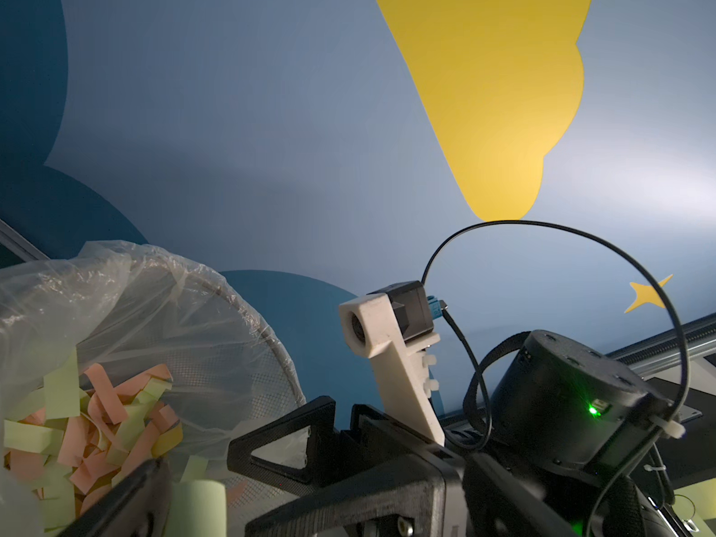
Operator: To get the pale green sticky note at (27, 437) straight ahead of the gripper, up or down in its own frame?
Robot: down
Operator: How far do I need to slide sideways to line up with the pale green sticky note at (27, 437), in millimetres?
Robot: left: 238 millimetres
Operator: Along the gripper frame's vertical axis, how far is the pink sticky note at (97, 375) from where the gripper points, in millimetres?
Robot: down: 122 millimetres
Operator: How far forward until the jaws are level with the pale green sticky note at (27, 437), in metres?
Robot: approximately 0.104 metres
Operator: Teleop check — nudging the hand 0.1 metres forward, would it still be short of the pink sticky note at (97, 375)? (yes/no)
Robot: yes
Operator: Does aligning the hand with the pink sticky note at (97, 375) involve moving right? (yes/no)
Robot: no
